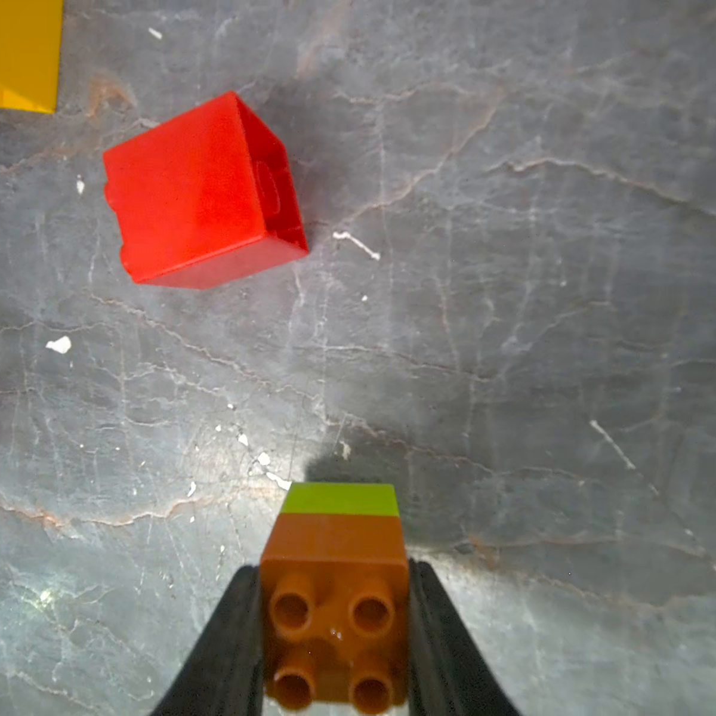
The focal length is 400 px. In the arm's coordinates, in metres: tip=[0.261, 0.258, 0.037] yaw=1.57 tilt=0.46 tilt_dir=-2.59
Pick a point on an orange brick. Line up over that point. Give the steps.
Orange brick: pixel (335, 619)
Where the gripper would land: (335, 584)
Offset right in the picture ≈ 0.003 m
Offset up in the picture ≈ 0.002 m
Picture right, in the arm's axes = (cos(yaw), sin(yaw)) = (cos(1.57), sin(1.57)) = (0.001, 1.000)
Picture up, in the arm's axes = (-sin(yaw), cos(yaw)) = (-1.000, 0.001)
Move = offset right * picture right + offset up * picture up = 0.003 * (0.001, 1.000) + 0.002 * (-1.000, 0.001) = (-0.002, 0.003) m
Goal = tip + move = (0.261, 0.258) + (-0.002, 0.003) = (0.259, 0.261) m
Distance to move = sqrt((-0.002)^2 + 0.003^2) = 0.004 m
Lined up before moving (within 0.02 m)? 0.004 < 0.02, so yes
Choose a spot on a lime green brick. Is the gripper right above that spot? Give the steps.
Lime green brick: pixel (341, 502)
Where the gripper would land: (335, 584)
Offset right in the picture ≈ -0.002 m
Offset up in the picture ≈ 0.014 m
Picture right, in the arm's axes = (cos(yaw), sin(yaw)) = (cos(1.57), sin(1.57)) = (0.001, 1.000)
Picture up, in the arm's axes = (-sin(yaw), cos(yaw)) = (-1.000, 0.001)
Move = offset right * picture right + offset up * picture up = -0.002 * (0.001, 1.000) + 0.014 * (-1.000, 0.001) = (-0.014, -0.002) m
Goal = tip + move = (0.261, 0.258) + (-0.014, -0.002) = (0.247, 0.256) m
Distance to move = sqrt((-0.014)^2 + (-0.002)^2) = 0.014 m
Lined up (within 0.02 m)? 0.014 < 0.02, so yes
